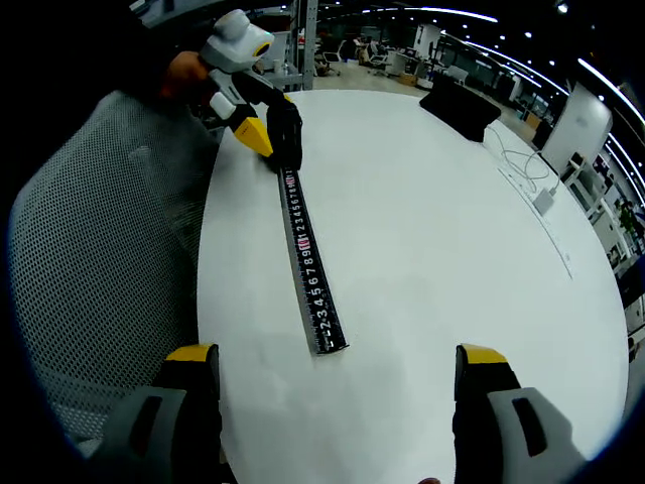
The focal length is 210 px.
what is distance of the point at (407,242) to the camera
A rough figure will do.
9 in

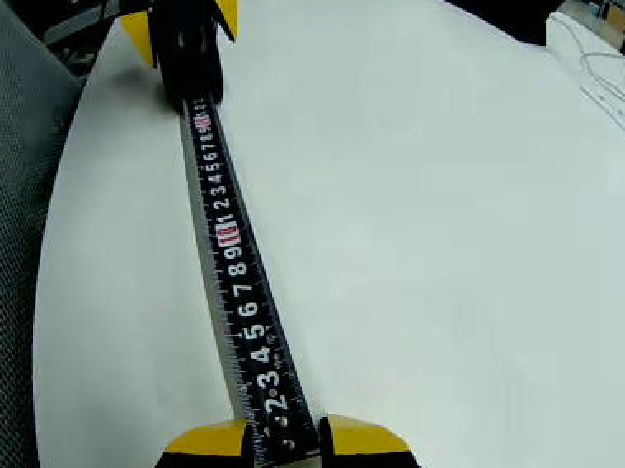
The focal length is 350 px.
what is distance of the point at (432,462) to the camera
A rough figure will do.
4 in

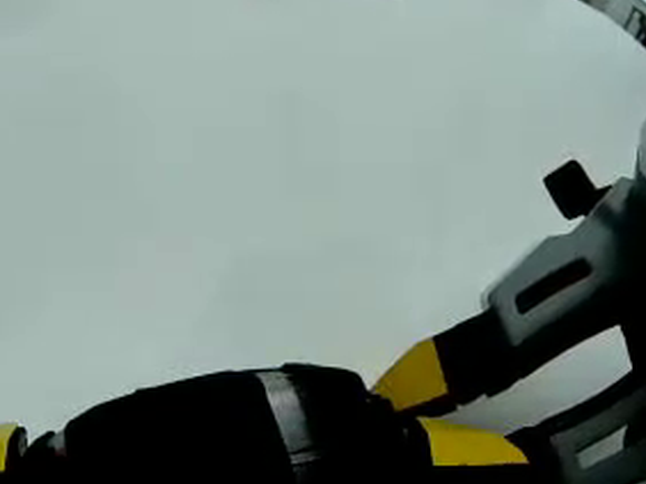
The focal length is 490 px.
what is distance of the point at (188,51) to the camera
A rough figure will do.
11 in

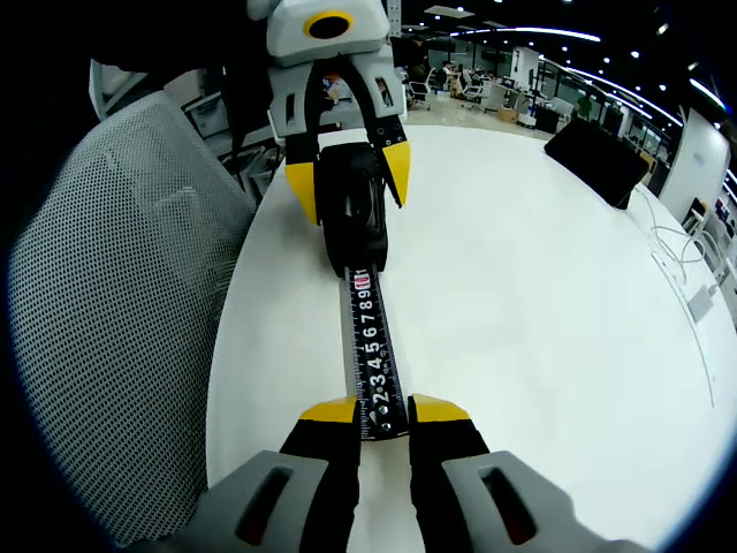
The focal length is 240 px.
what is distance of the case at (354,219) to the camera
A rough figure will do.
6 in

